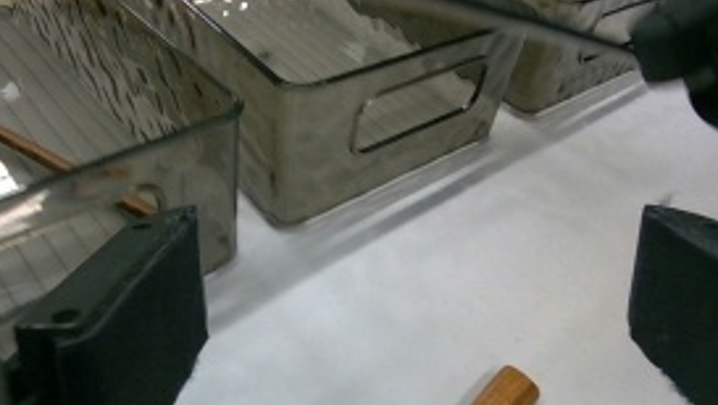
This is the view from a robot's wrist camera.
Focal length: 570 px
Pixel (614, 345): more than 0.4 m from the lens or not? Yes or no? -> No.
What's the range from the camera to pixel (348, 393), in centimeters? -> The camera is 20.5 cm from pixel (348, 393).
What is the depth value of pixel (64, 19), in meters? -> The camera is 0.293 m from pixel (64, 19).
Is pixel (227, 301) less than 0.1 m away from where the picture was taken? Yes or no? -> No.
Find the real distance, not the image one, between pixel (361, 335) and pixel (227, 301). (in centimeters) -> Somewhere around 5.4 cm.
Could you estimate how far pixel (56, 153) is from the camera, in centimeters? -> 26.8 cm or so.
